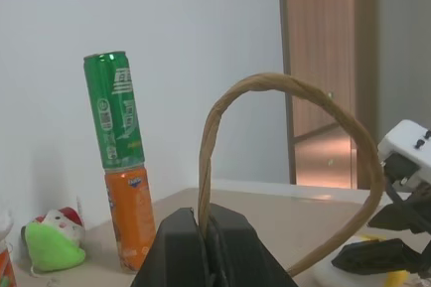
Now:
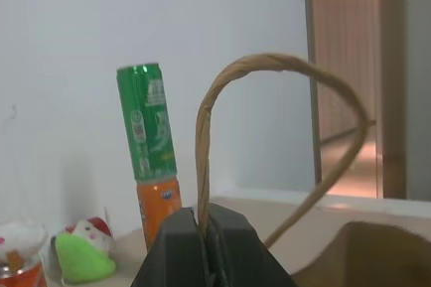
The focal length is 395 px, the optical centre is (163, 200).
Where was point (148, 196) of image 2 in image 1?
[115, 183]
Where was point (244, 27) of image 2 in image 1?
[218, 20]
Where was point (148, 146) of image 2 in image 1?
[115, 134]
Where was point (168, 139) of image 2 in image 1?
[135, 127]
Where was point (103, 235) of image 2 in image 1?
[73, 225]
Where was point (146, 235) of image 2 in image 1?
[115, 223]
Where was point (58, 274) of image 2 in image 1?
[27, 263]
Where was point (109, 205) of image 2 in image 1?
[80, 195]
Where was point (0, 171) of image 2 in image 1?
out of view
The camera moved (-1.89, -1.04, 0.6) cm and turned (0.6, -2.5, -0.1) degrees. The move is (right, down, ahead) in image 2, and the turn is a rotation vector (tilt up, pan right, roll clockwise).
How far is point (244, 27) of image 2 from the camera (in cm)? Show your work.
Same point in image 1: (218, 20)
Lens distortion: small
With the camera's turn undone = (218, 20) rotated by (-0.6, 2.5, 0.1) degrees = (236, 24)
Parallax in x = 236 − 244 = -8 px, too small to triangulate
Depth by eye ≈ 94.4 cm
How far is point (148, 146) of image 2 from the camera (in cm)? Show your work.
Same point in image 1: (115, 134)
Lens distortion: small
With the camera's turn undone = (115, 134) rotated by (-0.6, 2.5, 0.1) degrees = (133, 138)
Parallax in x = 133 − 148 = -15 px
Pixels from centre = 133 − 163 = -30 px
Depth = (focal length × move right − pixels from centre × move ahead) ÷ parallax = (395 × (-1.89) − (-30) × 0.6) ÷ (-15) = (-746.55 − (-18)) ÷ (-15) = -728.55 ÷ (-15) = 48.6 cm
